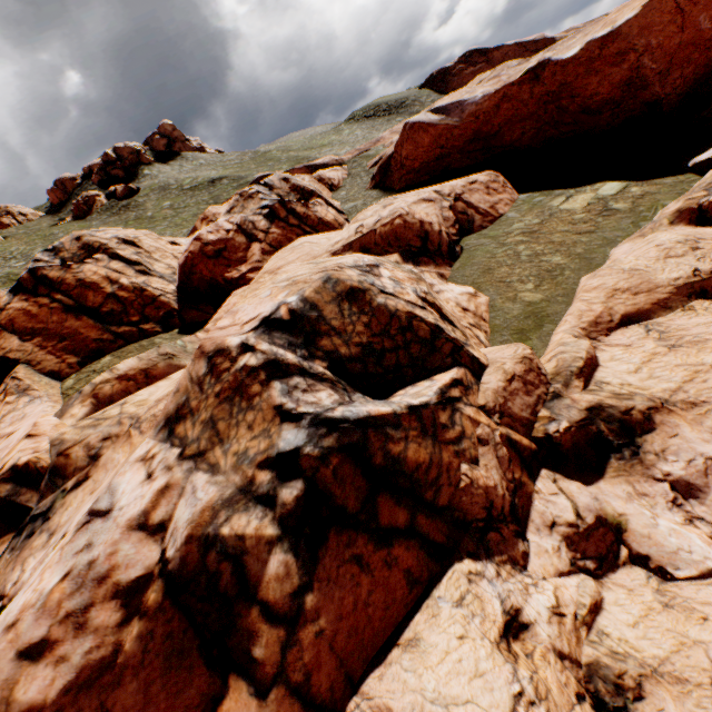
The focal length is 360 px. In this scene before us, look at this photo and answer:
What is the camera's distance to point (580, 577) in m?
8.09

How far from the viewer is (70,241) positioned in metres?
27.9

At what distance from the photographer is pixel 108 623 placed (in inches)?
244

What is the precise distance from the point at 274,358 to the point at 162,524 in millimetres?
4132

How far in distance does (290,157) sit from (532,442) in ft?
211

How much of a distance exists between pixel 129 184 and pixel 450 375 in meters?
77.0

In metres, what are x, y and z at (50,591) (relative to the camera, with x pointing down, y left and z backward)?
(4.05, 5.25, -6.12)

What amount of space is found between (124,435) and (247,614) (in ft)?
31.6

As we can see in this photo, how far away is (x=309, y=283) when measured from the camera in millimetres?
10375

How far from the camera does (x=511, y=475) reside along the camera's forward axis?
9.05 meters

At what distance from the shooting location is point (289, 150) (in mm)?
65875

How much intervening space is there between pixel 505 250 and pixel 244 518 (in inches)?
804

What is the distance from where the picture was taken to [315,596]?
6.52 metres

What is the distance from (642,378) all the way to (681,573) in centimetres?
511

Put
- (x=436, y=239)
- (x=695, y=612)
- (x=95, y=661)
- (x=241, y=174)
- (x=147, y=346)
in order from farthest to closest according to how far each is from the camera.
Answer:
1. (x=241, y=174)
2. (x=147, y=346)
3. (x=436, y=239)
4. (x=695, y=612)
5. (x=95, y=661)

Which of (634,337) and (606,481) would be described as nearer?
(606,481)

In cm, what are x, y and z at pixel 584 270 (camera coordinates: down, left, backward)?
(-426, -1144, -1781)

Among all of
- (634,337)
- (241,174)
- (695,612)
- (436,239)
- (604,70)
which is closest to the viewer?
(695,612)

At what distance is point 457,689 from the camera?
562cm

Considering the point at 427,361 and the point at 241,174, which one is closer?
the point at 427,361

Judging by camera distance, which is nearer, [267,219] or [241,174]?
[267,219]

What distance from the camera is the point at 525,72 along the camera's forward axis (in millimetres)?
28141

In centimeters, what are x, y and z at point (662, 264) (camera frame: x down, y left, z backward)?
(-345, -1151, -1337)
